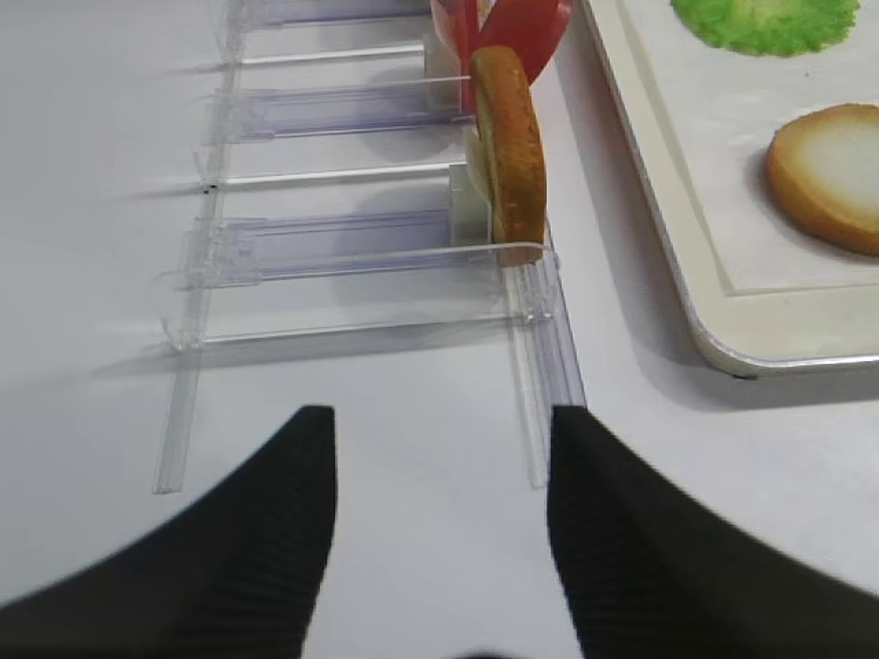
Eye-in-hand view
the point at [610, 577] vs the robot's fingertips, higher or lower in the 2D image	lower
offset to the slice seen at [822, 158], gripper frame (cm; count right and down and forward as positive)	[+19.9, -0.9, +25.0]
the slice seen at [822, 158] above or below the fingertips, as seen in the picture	above
